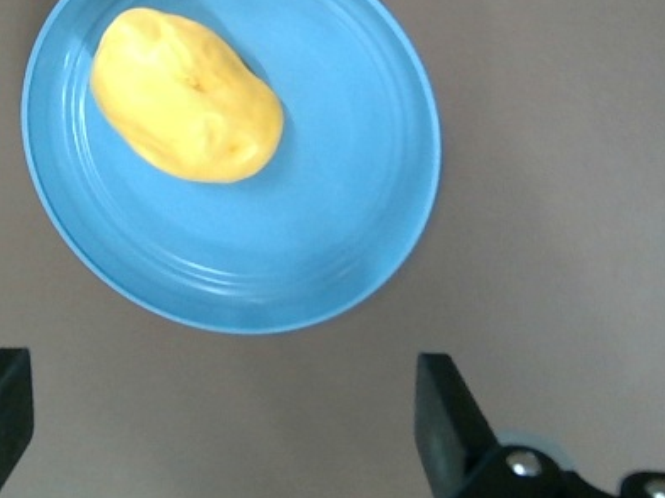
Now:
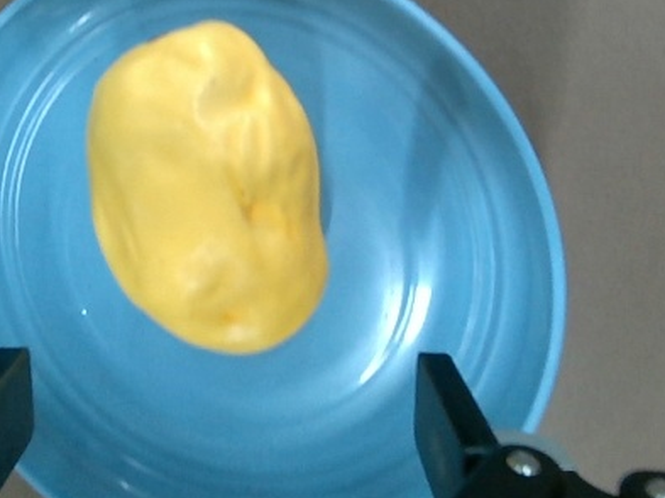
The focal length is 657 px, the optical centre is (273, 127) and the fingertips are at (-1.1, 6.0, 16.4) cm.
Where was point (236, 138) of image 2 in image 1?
[166, 56]
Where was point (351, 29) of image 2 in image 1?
out of view
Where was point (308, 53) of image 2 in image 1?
out of view
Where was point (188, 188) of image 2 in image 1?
[162, 97]
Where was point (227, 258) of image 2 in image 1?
[206, 116]
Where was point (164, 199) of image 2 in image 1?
[156, 110]
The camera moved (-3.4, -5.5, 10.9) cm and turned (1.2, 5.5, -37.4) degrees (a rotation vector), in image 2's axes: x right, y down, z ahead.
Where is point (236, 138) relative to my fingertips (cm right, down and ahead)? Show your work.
Match in image 1: (166, 56)
Lens distortion: small
Corrected for the turn = (166, 56) rotated by (-1.2, -5.5, 37.4) degrees = (167, -3)
Disparity in y = -3 - 138 = -141 px
Pixels from centre = -3 - 127 = -130 px
Depth = (focal length * move down - pixels from centre * move ahead) / disparity = (657 * (-5.5) - (-130) * 10.9) / (-141) = (-3613.5 - (-1417)) / (-141) = -2196.5 / (-141) = 15.6 cm
Right of the camera = (x - centre x) * depth / focal length = (236 - 273) * 15.6 / 657 = -0.9 cm
Down from the camera = (y - centre y) * depth / focal length = (138 - 127) * 15.6 / 657 = 0.3 cm
From the fingertips = (right, down, depth) - fingertips = (-0.9, 0.3, 15.6) - (-1.1, 6.0, 16.4) = (0.2, -5.7, -0.8) cm
Between the fingers? no
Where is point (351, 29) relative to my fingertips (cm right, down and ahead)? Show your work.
Match in image 1: out of view, so can't triangulate
Depth by eye: about 17.8 cm
Right of the camera = (x - centre x) * depth / focal length = (351 - 273) * 17.8 / 657 = 2.1 cm
Down from the camera = (y - centre y) * depth / focal length = (29 - 127) * 17.8 / 657 = -2.7 cm
From the fingertips = (right, down, depth) - fingertips = (2.1, -2.7, 17.8) - (-1.1, 6.0, 16.4) = (3.2, -8.7, 1.4) cm
Between the fingers? no
